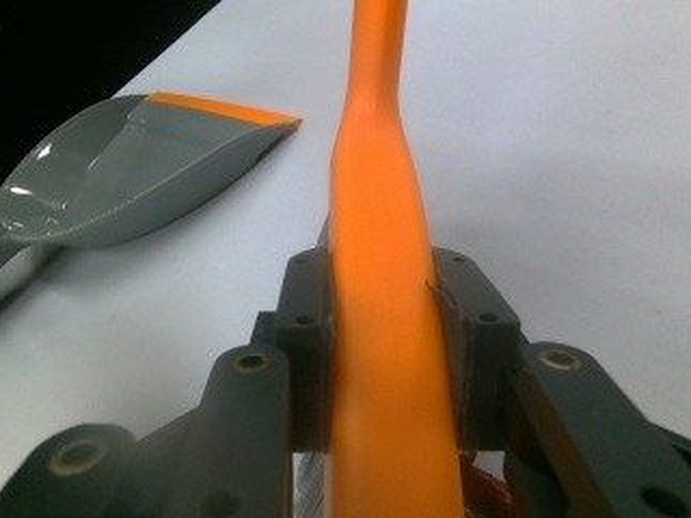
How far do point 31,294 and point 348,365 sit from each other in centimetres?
25.6

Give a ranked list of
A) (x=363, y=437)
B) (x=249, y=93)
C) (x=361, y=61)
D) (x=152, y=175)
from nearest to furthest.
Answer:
(x=363, y=437)
(x=361, y=61)
(x=152, y=175)
(x=249, y=93)

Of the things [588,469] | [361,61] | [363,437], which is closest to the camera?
[588,469]

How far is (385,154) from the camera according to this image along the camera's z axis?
0.10 meters

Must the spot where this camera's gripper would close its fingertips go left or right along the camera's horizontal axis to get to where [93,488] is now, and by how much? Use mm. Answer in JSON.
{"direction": "left", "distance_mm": 33}

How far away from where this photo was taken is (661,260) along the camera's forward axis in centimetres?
13.7

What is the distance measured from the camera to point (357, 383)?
0.08m

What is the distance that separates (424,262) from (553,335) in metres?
0.07

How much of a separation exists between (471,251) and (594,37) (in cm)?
12.5

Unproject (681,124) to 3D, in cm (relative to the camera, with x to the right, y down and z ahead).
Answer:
(11.6, -4.7, 16.4)

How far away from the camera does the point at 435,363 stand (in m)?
0.08

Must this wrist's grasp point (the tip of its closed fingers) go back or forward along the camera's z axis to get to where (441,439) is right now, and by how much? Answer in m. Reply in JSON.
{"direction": "back", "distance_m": 0.040}

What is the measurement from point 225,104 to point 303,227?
5.73 inches

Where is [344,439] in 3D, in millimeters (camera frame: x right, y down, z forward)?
(0, 28, 73)

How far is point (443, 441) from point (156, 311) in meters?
0.17

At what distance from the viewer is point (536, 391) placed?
2.50 inches

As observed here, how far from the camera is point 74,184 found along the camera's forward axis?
31.0cm

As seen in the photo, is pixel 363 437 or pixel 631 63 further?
pixel 631 63

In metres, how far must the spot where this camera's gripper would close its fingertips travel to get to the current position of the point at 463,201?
0.08

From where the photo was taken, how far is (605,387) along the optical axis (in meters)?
0.06

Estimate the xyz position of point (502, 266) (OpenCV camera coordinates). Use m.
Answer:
(0.052, 0.002, 0.156)

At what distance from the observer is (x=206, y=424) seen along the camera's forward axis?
5.6 cm

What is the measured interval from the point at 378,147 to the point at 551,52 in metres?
0.16

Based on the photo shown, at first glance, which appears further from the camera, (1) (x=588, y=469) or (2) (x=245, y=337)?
(2) (x=245, y=337)

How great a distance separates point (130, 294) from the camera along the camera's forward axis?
22.6 cm

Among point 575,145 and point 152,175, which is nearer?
point 575,145

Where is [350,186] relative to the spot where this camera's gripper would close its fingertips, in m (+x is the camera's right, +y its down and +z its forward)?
(-0.005, -0.021, -0.016)
